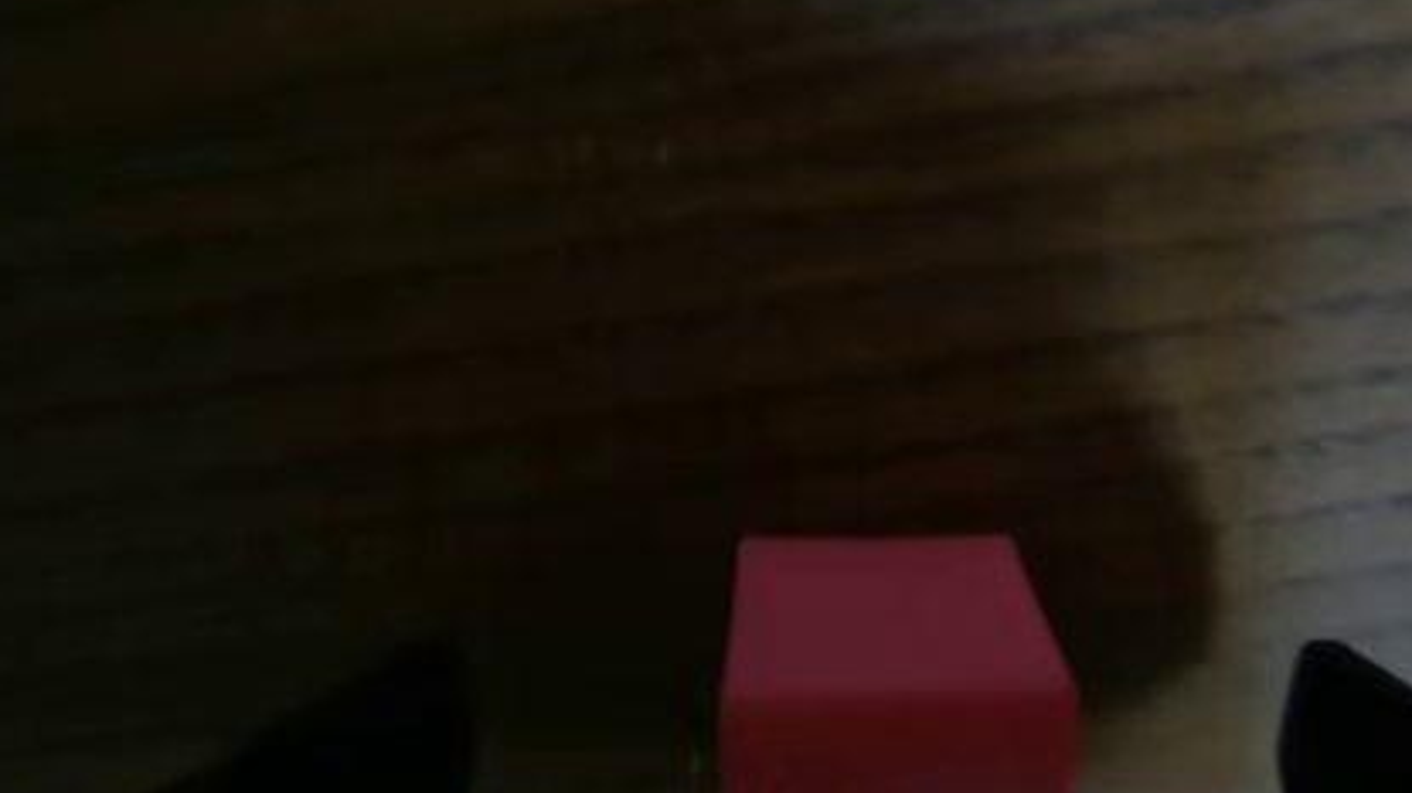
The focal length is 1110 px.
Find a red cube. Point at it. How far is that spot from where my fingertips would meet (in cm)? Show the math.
Where the fingertips would meet: pixel (863, 707), depth ≈ 9.6 cm
Red cube: pixel (896, 706), depth ≈ 7.5 cm
Forward = object depth − fingertip depth = 7.5 − 9.6 = -2.1 cm
Right of the fingertips ≈ 0.2 cm
Down from the fingertips ≈ -0.8 cm
Straight-line distance = √(forward² + right² + down²) = √((-2.1)² + 0.2² + (-0.8)²) = 2.3 cm
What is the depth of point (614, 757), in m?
0.108
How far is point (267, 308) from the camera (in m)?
0.099
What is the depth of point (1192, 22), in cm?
10.1
